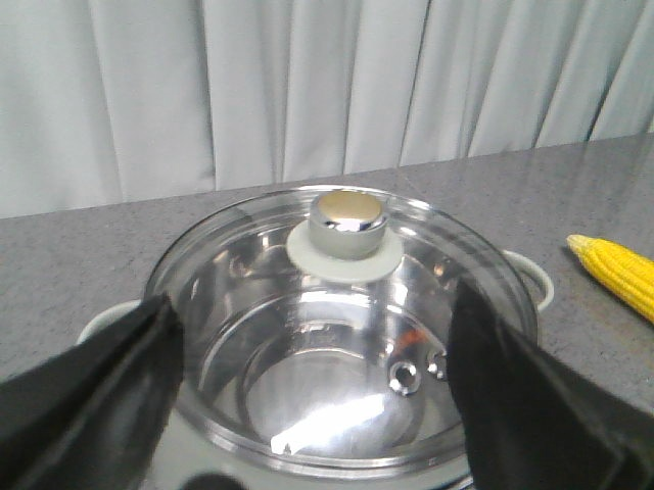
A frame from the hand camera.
The bright yellow corn cob is the target. Does the small round knob need to go farther from the camera or closer to it to reach it? Answer with one word. Farther
In the wrist camera image, does the small round knob need to be moved right or left to be at the bright yellow corn cob? Right
Is a finger opening of 1 inch too small for the small round knob? Answer yes or no. Yes
